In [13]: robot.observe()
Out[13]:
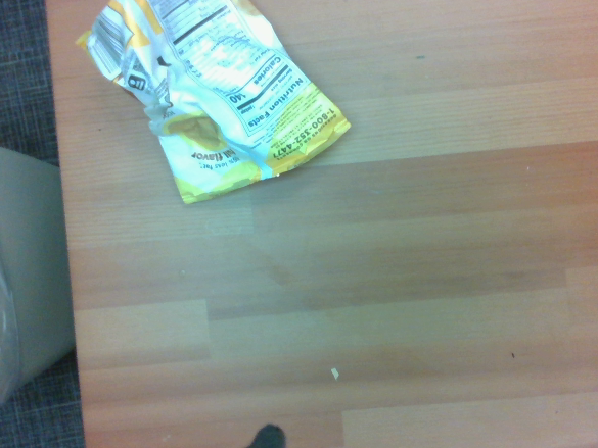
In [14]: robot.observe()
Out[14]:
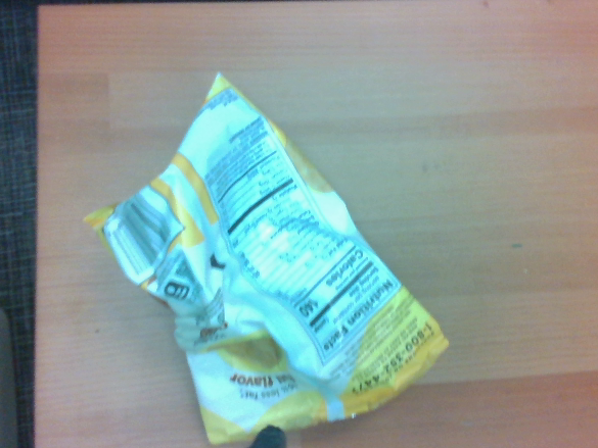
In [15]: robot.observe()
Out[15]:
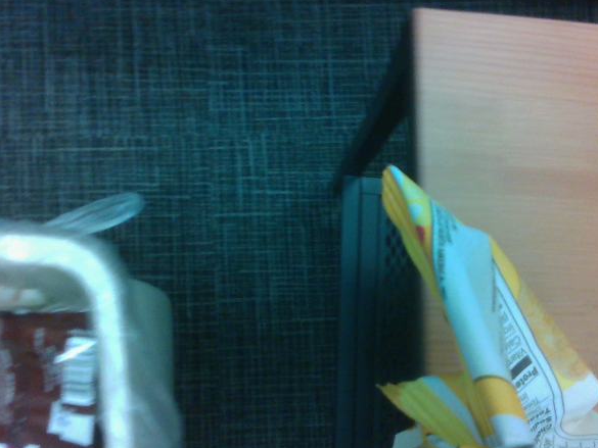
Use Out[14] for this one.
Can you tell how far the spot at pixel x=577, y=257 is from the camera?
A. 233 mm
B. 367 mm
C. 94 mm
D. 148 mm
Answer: B. 367 mm
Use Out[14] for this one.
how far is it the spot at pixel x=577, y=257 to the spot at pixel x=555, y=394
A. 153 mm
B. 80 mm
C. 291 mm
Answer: B. 80 mm
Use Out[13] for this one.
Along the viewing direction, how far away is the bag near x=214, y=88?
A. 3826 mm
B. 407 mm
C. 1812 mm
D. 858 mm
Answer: B. 407 mm
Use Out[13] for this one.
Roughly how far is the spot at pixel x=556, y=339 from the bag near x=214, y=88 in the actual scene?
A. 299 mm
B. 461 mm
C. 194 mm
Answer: A. 299 mm
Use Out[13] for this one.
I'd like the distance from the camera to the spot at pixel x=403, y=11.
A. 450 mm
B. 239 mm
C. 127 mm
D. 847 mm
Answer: A. 450 mm
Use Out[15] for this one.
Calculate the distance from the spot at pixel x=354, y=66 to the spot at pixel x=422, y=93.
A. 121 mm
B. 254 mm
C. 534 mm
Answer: C. 534 mm
